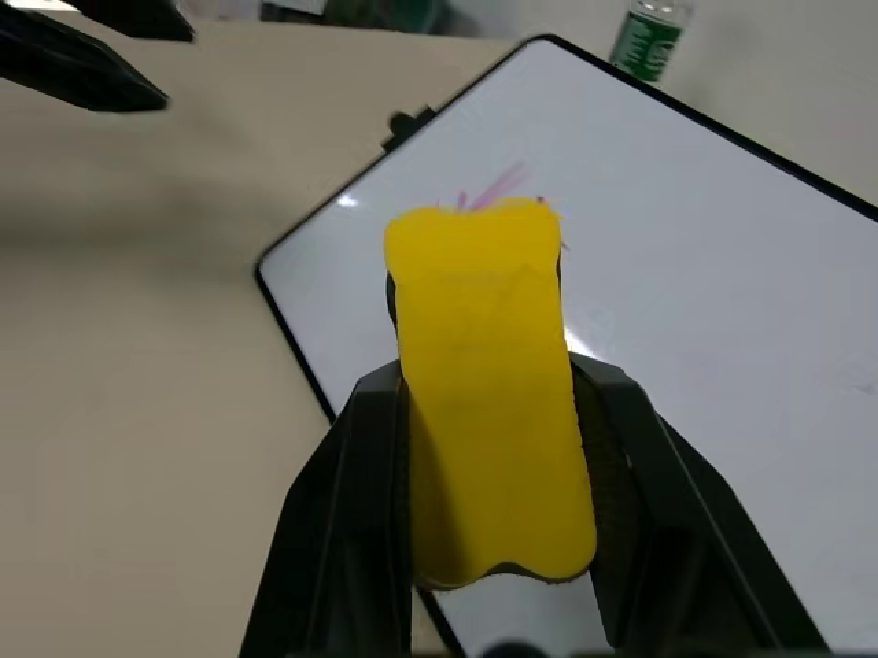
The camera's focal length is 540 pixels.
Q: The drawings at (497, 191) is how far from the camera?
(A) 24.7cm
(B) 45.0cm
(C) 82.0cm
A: (A)
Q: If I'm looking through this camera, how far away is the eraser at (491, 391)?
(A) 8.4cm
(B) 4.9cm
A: (A)
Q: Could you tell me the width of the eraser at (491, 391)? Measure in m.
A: 0.025m
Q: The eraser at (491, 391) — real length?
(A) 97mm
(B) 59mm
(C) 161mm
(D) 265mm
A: (B)
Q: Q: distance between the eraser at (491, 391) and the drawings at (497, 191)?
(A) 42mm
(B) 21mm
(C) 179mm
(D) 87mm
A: (C)
